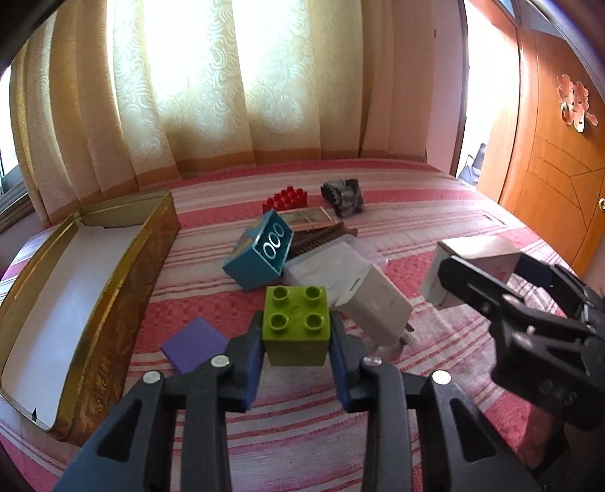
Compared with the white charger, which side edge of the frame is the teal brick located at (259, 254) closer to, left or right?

left

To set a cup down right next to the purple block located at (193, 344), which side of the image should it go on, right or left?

left

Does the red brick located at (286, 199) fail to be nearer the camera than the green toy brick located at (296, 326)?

yes

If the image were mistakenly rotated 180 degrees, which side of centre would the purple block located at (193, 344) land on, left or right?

right

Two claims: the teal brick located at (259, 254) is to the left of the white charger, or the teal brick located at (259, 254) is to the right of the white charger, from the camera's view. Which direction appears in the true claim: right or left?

left

